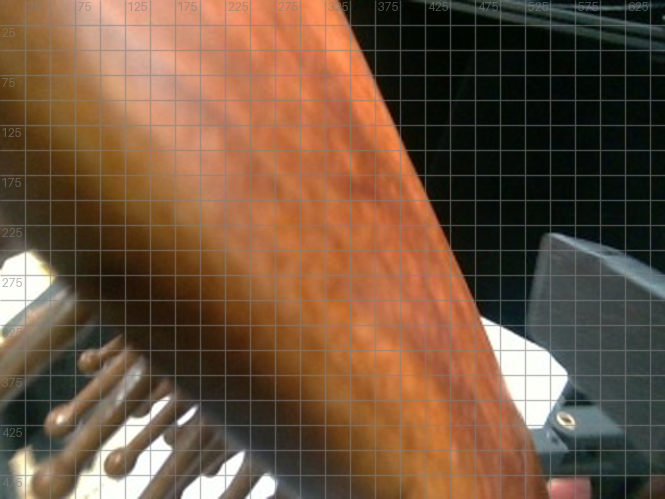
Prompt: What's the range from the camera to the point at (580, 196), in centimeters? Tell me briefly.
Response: The distance from the camera to the point at (580, 196) is 114.4 centimeters.

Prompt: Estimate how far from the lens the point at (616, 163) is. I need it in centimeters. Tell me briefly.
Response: The point at (616, 163) is at a depth of 109.8 centimeters.

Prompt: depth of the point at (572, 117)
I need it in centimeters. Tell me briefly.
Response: The distance between the lens and the point at (572, 117) is 108.4 centimeters.

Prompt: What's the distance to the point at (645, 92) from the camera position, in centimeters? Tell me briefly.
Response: The z-distance from the camera to the point at (645, 92) is 103.5 centimeters.

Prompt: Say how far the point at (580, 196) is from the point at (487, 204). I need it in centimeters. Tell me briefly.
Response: Measured in 3D, the distance from the point at (580, 196) to the point at (487, 204) is 21.3 centimeters.

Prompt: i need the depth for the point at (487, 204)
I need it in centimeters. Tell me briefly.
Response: The point at (487, 204) has a depth from the camera of 120.0 centimeters.

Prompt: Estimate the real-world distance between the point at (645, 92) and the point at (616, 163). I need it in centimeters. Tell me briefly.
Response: The distance separating the point at (645, 92) and the point at (616, 163) is roughly 15.8 centimeters.

